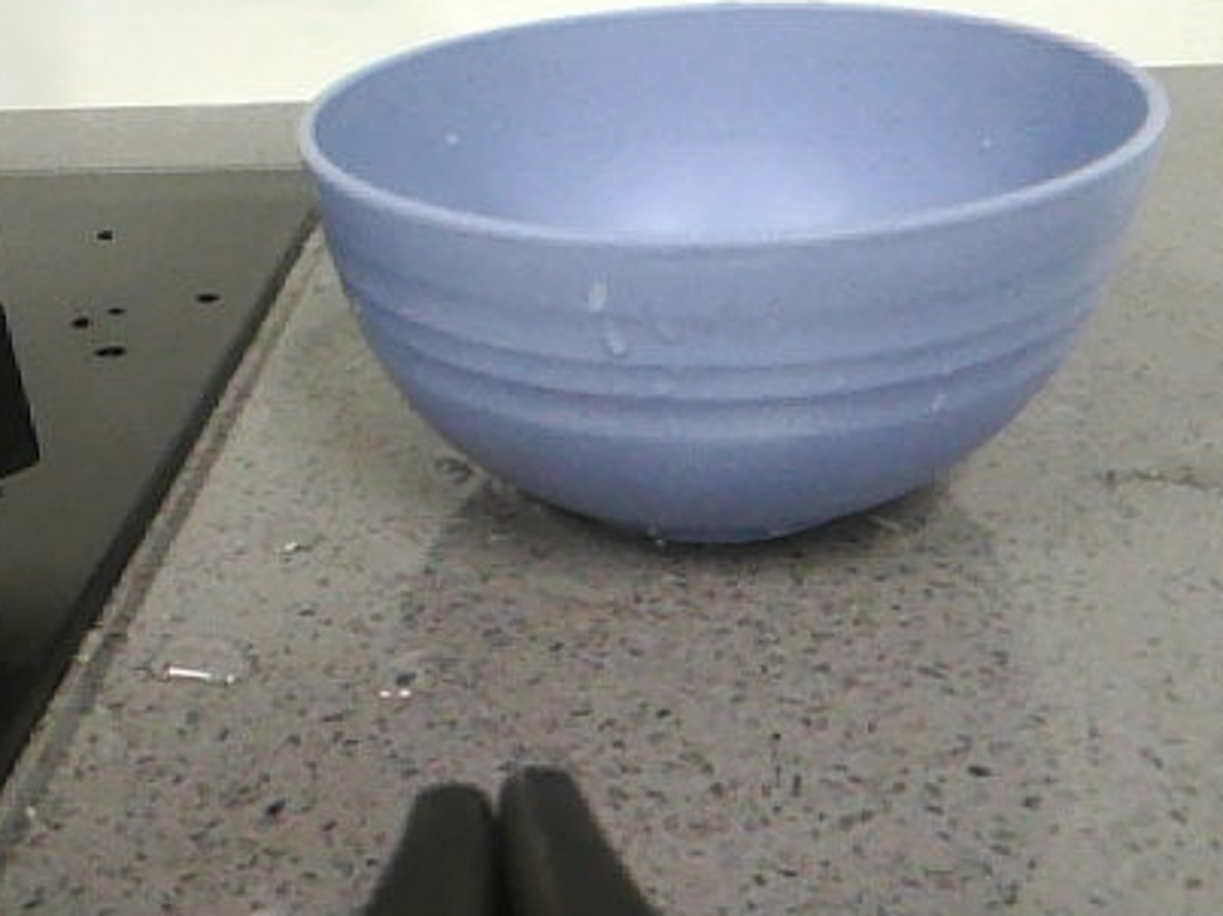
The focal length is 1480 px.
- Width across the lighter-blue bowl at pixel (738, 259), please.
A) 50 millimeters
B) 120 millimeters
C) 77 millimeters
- B
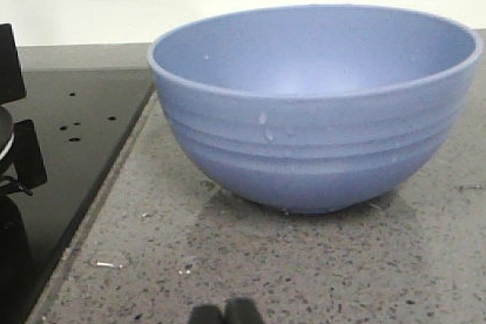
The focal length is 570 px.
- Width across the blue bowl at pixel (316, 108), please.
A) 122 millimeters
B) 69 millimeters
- A
